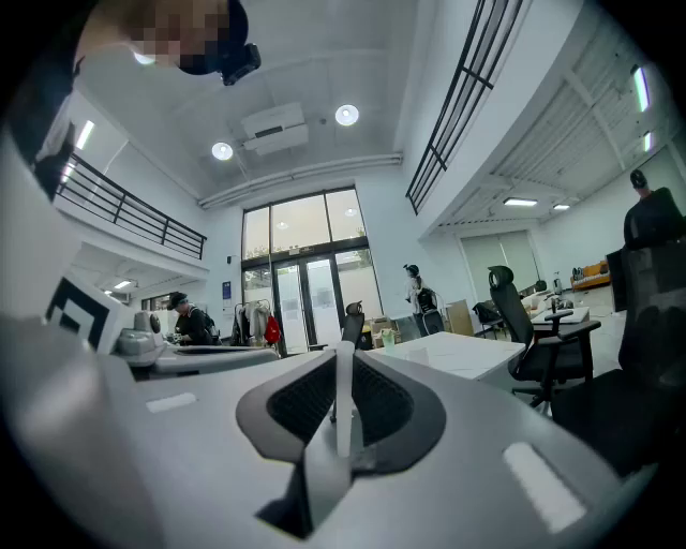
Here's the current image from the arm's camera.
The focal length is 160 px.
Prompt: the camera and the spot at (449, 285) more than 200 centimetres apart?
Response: Yes.

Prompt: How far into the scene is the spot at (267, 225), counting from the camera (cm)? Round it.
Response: It's roughly 426 centimetres from the lens.

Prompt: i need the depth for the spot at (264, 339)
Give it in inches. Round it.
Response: 126 inches from the camera.

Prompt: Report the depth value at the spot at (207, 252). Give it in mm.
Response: 3951 millimetres, roughly.

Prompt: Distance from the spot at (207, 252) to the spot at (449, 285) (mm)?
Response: Close to 6579 millimetres.

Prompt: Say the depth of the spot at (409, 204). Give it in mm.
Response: Looks like 3802 millimetres.

